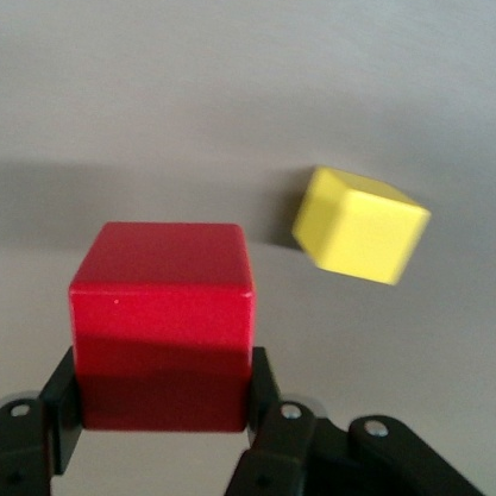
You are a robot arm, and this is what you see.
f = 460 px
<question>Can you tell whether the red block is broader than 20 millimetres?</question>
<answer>yes</answer>
